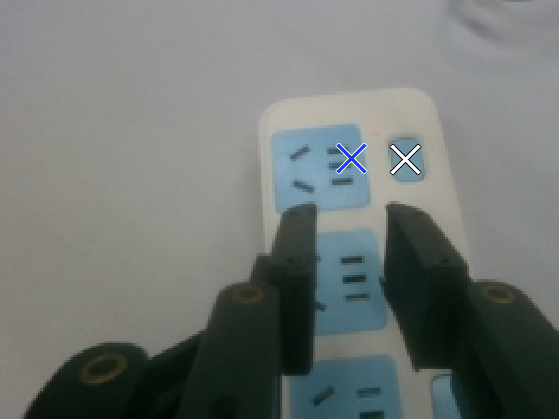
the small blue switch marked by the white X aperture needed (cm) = 1.1
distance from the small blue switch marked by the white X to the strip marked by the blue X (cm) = 2.0
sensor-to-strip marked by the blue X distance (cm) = 14.3
